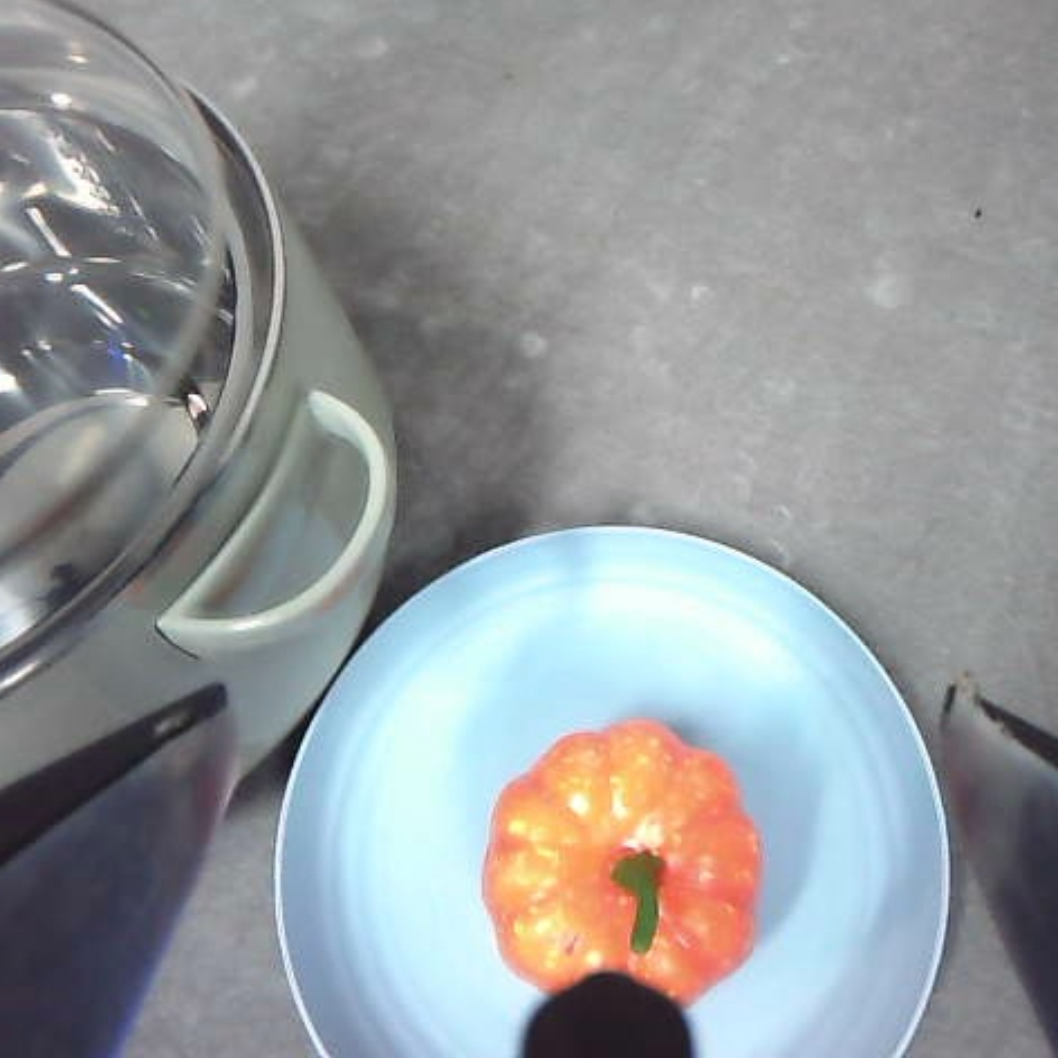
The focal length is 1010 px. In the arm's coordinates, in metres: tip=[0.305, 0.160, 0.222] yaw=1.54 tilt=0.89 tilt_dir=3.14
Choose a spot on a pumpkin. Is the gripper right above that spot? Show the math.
Pumpkin: at (624, 864)
Spot straight below the gripper: (605, 904)
Error right in the picture ≈ 0.005 m
Error up in the picture ≈ 0.009 m
Picture right, in the arm's axes = (cos(yaw), sin(yaw)) = (cos(1.54), sin(1.54)) = (0.031, 1.000)
Picture up, in the arm's axes = (-sin(yaw), cos(yaw)) = (-1.000, 0.031)
Move = error right * picture right + error up * picture up = 0.005 * (0.031, 1.000) + 0.009 * (-1.000, 0.031) = (-0.009, 0.005) m
Goal = tip + move = (0.305, 0.160) + (-0.009, 0.005) = (0.296, 0.165) m
Distance to move = sqrt((-0.009)^2 + 0.005^2) = 0.010 m
Lined up (within 0.02 m)? 0.010 < 0.02, so yes
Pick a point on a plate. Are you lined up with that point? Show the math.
Plate: at (420, 747)
Spot straight below the gripper: (605, 904)
Error right in the picture ≈ -0.063 m
Error up in the picture ≈ 0.058 m
Picture right, in the arm's axes = (cos(yaw), sin(yaw)) = (cos(1.54), sin(1.54)) = (0.031, 1.000)
Picture up, in the arm's axes = (-sin(yaw), cos(yaw)) = (-1.000, 0.031)
Move = error right * picture right + error up * picture up = -0.063 * (0.031, 1.000) + 0.058 * (-1.000, 0.031) = (-0.060, -0.061) m
Goal = tip + move = (0.305, 0.160) + (-0.060, -0.061) = (0.245, 0.099) m
Distance to move = sqrt((-0.060)^2 + (-0.061)^2) = 0.086 m
Lined up (within 0.02 m)? 0.086 >= 0.02, so no
